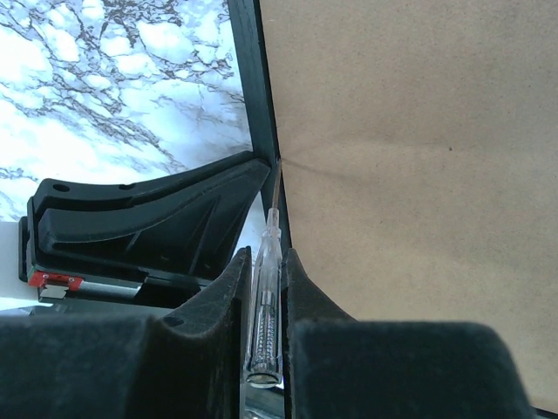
Give me the range from the camera to the spot at pixel column 545, row 112. (in centimetres) Just the number.
15.0
Give me the range from the camera to the spot at pixel column 418, row 113. (in centimetres) Just the number.
17.0
Give me the range from the camera to the spot at pixel column 265, row 45. (in centimetres) Just the number.
18.0
